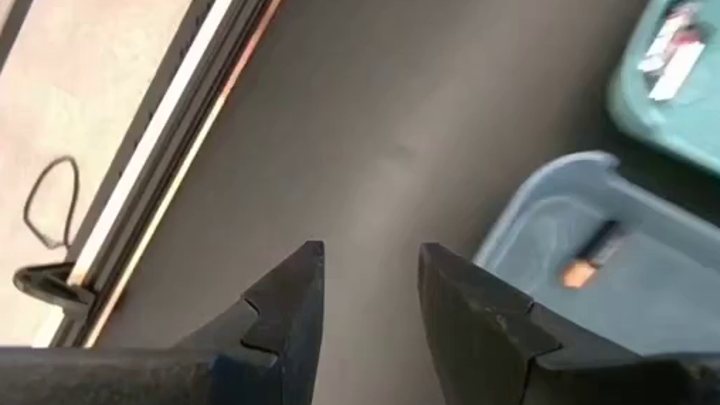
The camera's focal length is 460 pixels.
What lateral direction in this image must the teal bin at <715, 125> travel to become aligned with the gripper?
left
From the gripper's fingertips, is the blue bin at <681, 296> at most 8.3 inches away in a straight line?
no
relative to the blue bin at <681, 296>, is the teal bin at <715, 125> down or up in the photo
up
